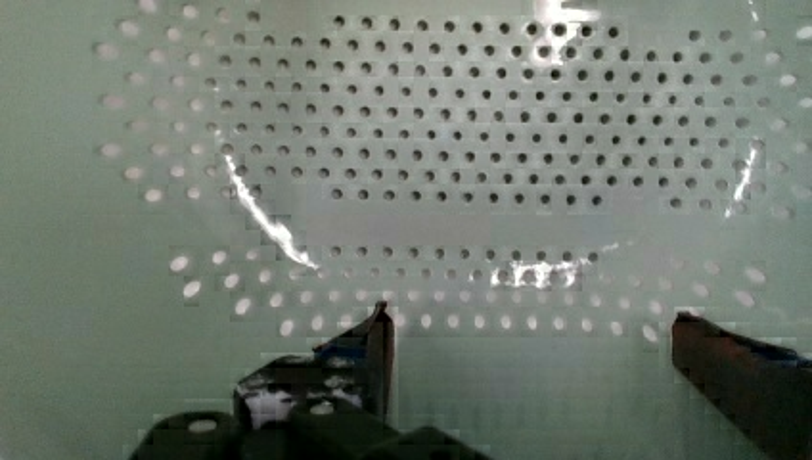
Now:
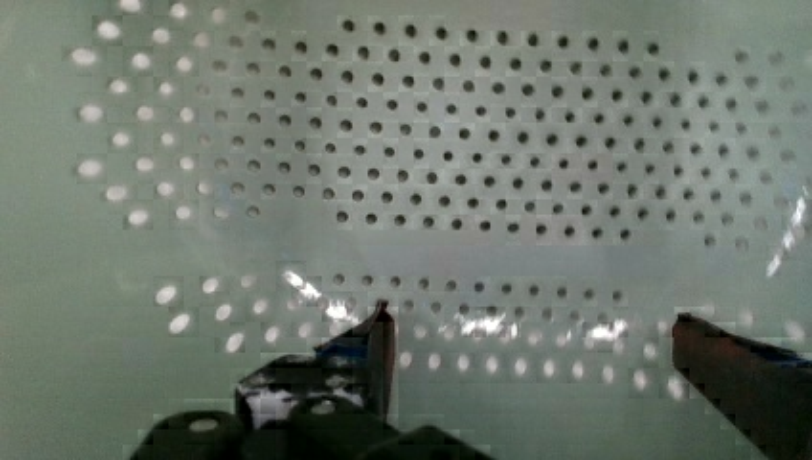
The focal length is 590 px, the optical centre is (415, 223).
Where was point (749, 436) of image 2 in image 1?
on the gripper
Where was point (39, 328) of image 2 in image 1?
out of view
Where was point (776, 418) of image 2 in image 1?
on the gripper
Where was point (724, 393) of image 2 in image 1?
on the gripper
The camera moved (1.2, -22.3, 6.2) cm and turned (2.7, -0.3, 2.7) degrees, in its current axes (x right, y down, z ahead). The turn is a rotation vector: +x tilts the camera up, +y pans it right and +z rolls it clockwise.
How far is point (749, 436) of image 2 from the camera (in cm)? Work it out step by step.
In image 1: it moves with the camera, so can't triangulate
Estimated depth ≈ 13.4 cm
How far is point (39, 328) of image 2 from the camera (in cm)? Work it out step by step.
In image 1: out of view, so can't triangulate
Estimated depth ≈ 19.1 cm
